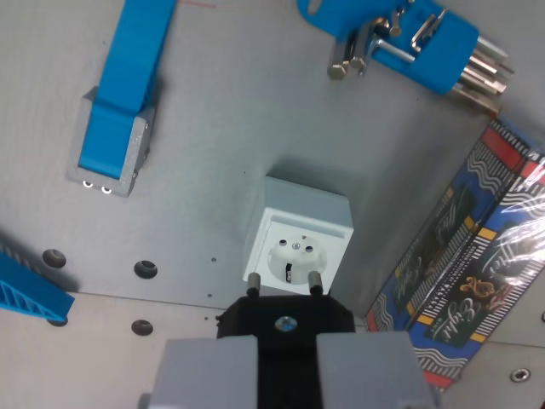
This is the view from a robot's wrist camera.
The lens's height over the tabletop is 33 centimeters.
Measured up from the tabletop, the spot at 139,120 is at 4 centimeters.
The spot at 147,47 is 2 centimeters above the tabletop.
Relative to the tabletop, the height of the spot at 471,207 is 4 centimeters.
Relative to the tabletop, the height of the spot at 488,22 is 0 centimeters.
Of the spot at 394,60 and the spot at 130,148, the spot at 130,148 is higher.
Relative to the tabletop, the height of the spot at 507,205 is 6 centimeters.
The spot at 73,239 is 0 centimeters above the tabletop.
